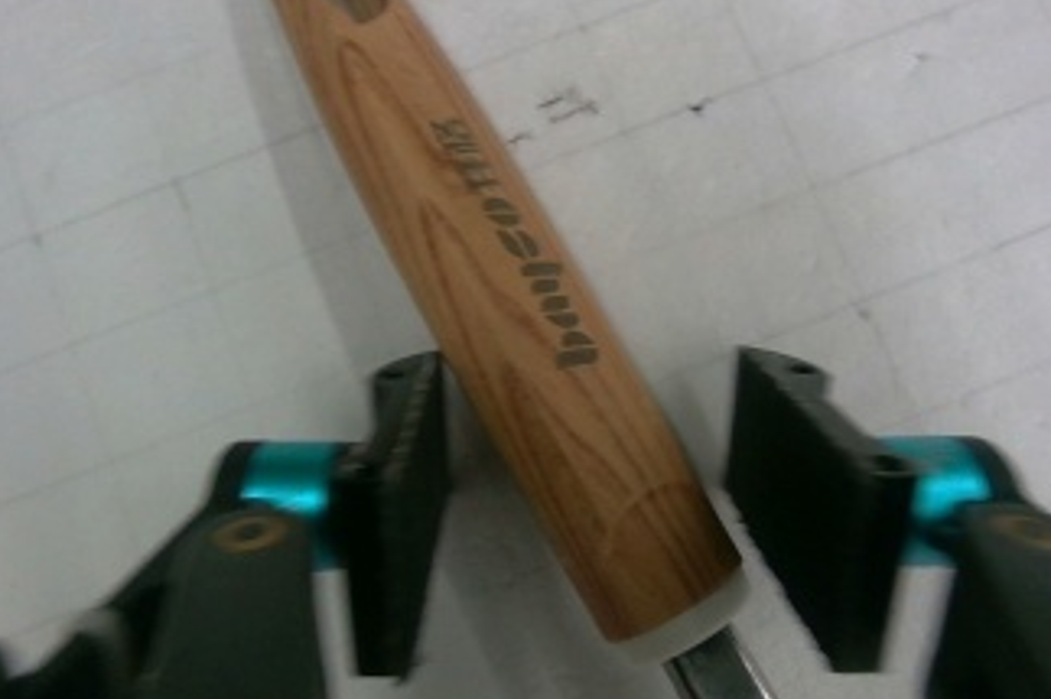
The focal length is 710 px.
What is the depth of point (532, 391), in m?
0.085
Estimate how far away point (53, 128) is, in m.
0.115
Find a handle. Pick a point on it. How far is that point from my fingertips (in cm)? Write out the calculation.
Where the fingertips would meet: at (572, 420), depth ≈ 11.2 cm
Handle: at (571, 421), depth ≈ 8.4 cm
Ahead = object depth - fingertip depth = 8.4 - 11.2 = -2.8 cm
Right of the fingertips ≈ -0.2 cm
Down from the fingertips ≈ -0.2 cm
Straight-line distance = √(ahead² + right² + down²) = √((-2.8)² + (-0.2)² + (-0.2)²) = 2.8 cm
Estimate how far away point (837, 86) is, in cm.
11.4
